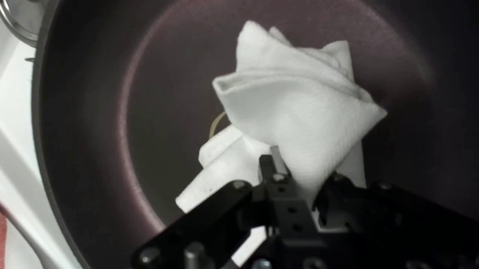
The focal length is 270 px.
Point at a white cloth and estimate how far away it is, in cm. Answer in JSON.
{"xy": [298, 107], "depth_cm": 13.7}
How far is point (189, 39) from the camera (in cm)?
20.6
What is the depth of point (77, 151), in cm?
23.4
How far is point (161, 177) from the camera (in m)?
0.244
